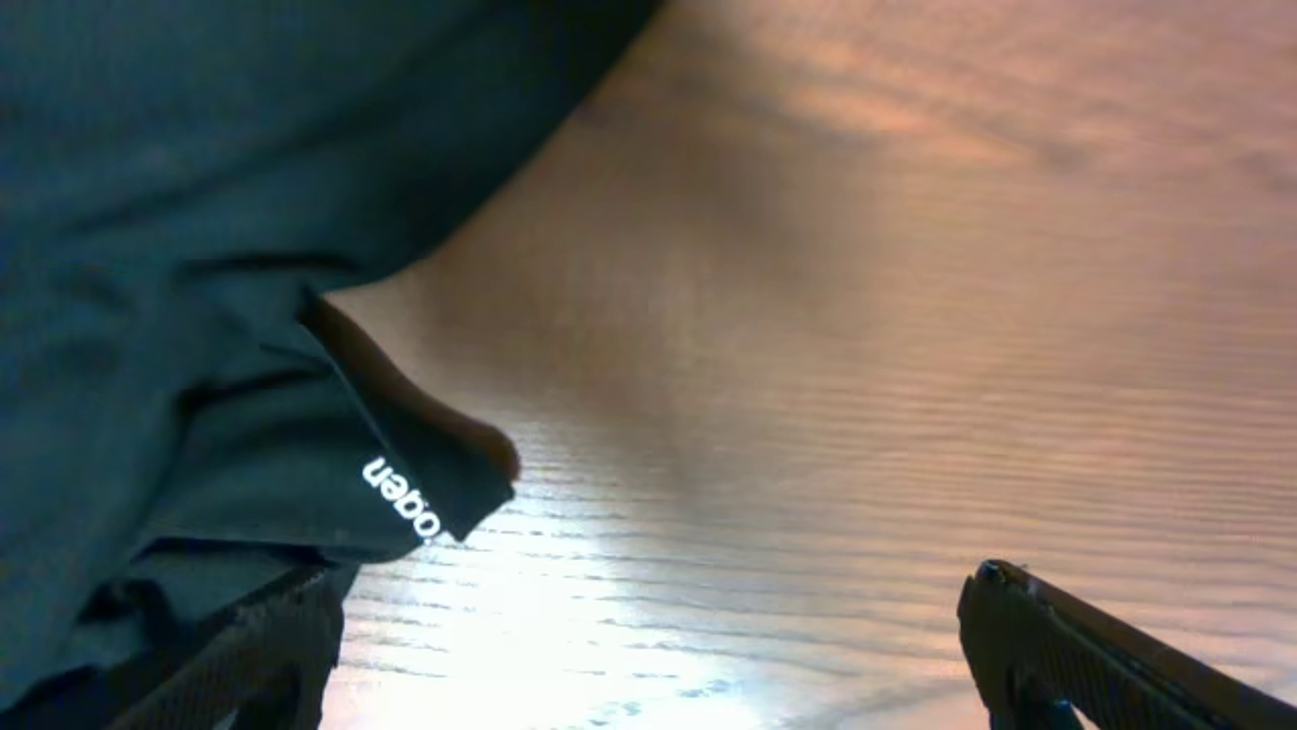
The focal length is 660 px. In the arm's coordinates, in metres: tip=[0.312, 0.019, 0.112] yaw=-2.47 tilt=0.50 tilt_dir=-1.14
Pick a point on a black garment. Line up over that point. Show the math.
Black garment: pixel (254, 144)
Going straight down, the gripper lands at: (601, 478)
Error right in the picture: about -0.102 m
Error up in the picture: about 0.097 m
Picture right, in the arm's axes = (cos(yaw), sin(yaw)) = (cos(-2.47), sin(-2.47)) = (-0.783, -0.622)
Picture up, in the arm's axes = (-sin(yaw), cos(yaw)) = (0.622, -0.783)
Move = error right * picture right + error up * picture up = -0.102 * (-0.783, -0.622) + 0.097 * (0.622, -0.783) = (0.140, -0.013) m
Goal = tip + move = (0.312, 0.019) + (0.140, -0.013) = (0.452, 0.006) m
Length of the move = sqrt(0.140^2 + (-0.013)^2) = 0.141 m
Lined up before the move (within 0.02 m)? 0.141 >= 0.02, so no
